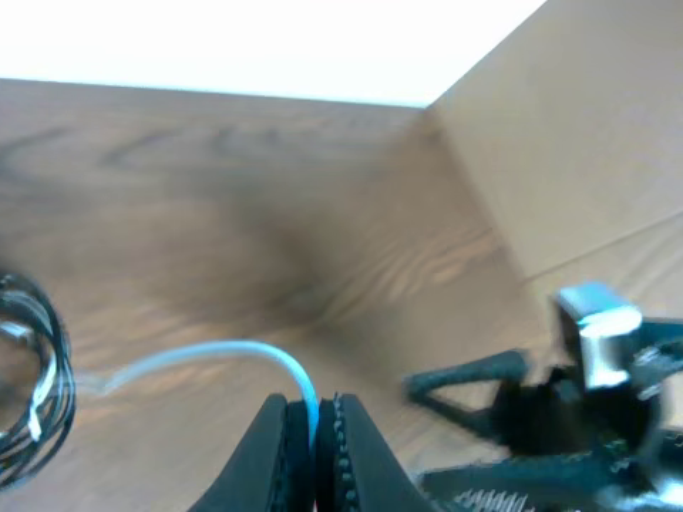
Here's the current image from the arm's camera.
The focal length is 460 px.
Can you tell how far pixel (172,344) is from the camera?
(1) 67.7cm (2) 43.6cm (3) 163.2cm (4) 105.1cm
2
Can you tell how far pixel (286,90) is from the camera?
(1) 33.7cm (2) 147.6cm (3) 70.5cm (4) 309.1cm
3
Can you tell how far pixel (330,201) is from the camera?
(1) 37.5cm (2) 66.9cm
2
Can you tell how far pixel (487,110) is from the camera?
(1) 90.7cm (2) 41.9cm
1
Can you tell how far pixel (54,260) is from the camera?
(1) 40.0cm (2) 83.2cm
1
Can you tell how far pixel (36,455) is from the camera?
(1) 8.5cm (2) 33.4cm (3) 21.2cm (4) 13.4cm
2
